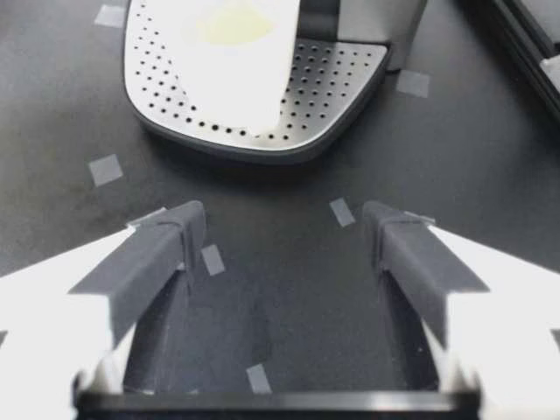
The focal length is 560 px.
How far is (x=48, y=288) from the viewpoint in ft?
0.242

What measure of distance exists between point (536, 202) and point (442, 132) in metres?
0.078

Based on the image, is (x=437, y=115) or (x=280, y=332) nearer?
(x=280, y=332)

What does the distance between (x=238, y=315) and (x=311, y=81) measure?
160 millimetres

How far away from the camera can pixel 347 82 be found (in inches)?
14.52

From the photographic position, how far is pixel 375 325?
337 mm

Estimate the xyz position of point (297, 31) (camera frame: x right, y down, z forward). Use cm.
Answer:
(1.4, -12.9, 38.4)

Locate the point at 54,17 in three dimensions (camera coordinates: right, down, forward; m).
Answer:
(-0.174, -0.157, 0.435)

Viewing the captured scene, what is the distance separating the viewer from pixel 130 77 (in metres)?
0.372

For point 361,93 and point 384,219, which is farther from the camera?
point 361,93

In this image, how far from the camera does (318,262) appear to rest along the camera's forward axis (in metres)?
0.353

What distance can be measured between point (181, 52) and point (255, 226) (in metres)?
0.120

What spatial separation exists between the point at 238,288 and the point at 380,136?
146mm

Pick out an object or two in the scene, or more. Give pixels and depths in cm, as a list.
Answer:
- cup (235,62): 29.0 cm

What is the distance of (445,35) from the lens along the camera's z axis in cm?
42.4

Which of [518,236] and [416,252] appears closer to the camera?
[416,252]

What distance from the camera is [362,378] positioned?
0.324m

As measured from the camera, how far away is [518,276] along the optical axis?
0.246 ft
